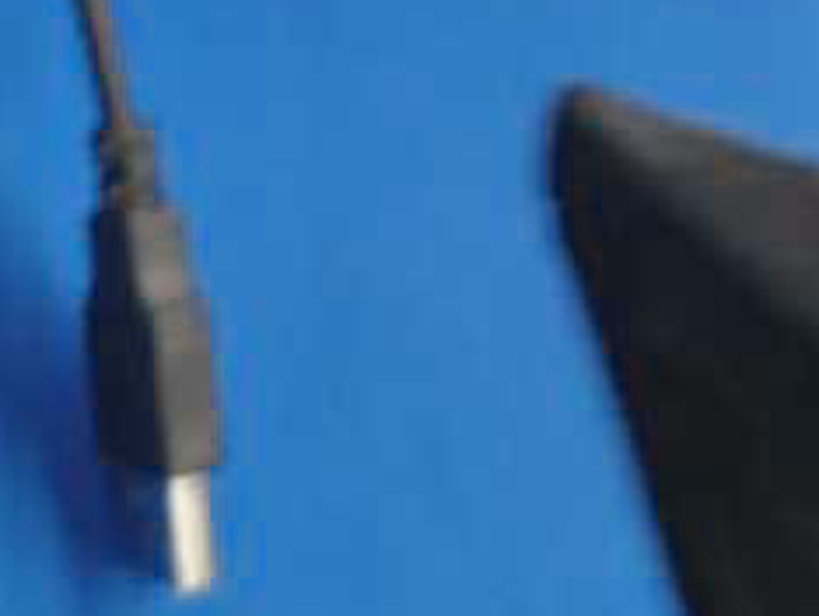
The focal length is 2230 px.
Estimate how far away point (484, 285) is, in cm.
25.2
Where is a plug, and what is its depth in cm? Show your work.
Location: (152, 351)
Endpoints: (126, 127), (177, 587)
Apparent size = √((177 − 126)² + (587 − 127)²) = 463 px
Actual size ≈ 4.6 cm
Depth = focal length × actual size / apparent size = 2230 × 4.6 / 463 = 22.2 cm
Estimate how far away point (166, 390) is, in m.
0.211
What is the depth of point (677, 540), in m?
0.133
